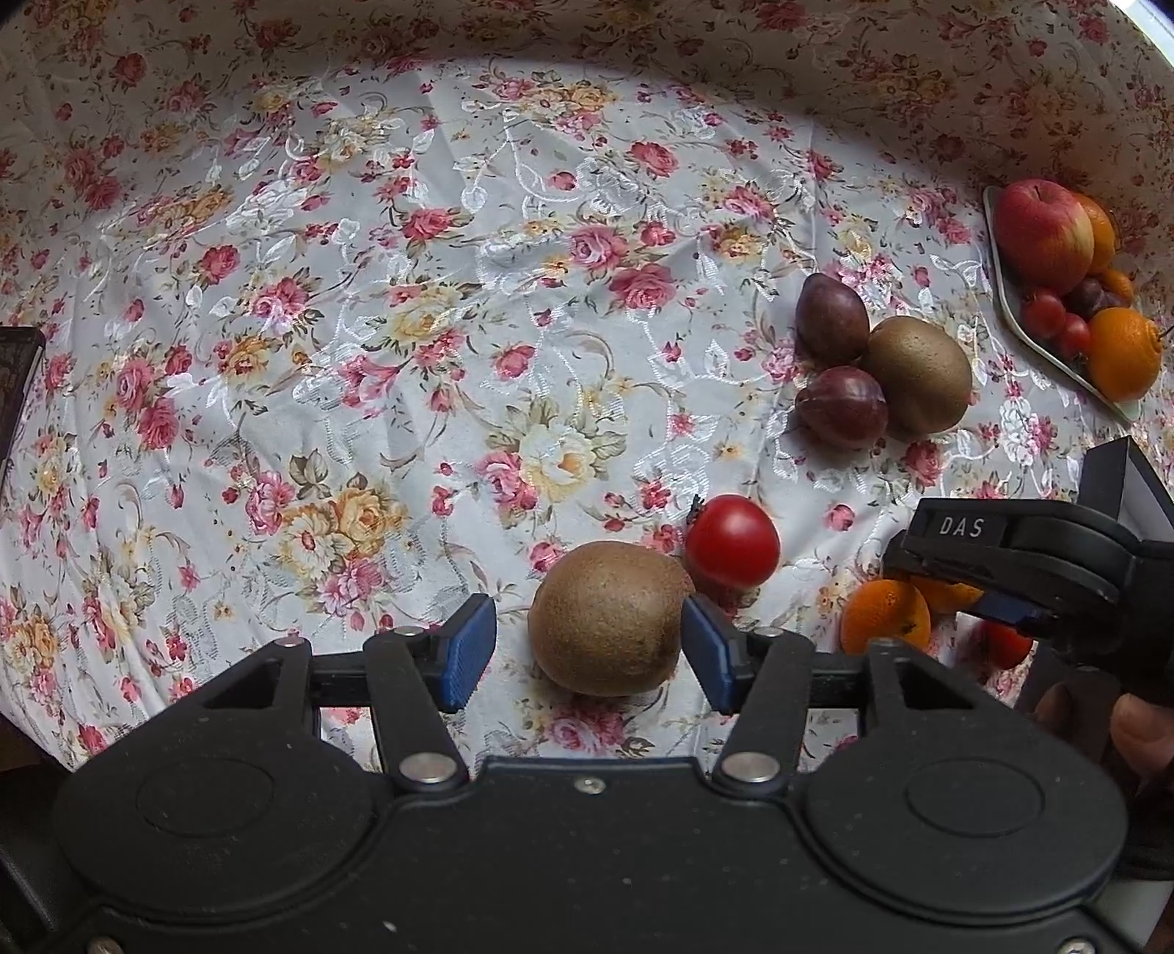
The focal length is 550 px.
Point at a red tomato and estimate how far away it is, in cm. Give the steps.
Position in the image: (731, 541)
Opposite edges: (720, 585), (745, 498)
Size in pixels = √((745 - 720)² + (585 - 498)²) = 91 px
Physical size ≈ 3.2 cm
Depth = focal length · physical size / size in pixels = 550 · 3.2 / 91 = 19.3 cm
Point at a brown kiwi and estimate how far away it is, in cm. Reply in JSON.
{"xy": [605, 614], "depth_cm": 15.8}
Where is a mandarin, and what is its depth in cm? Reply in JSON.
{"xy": [882, 607], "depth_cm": 18.9}
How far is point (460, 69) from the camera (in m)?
0.25
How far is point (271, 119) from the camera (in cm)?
23.4
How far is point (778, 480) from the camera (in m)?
0.22
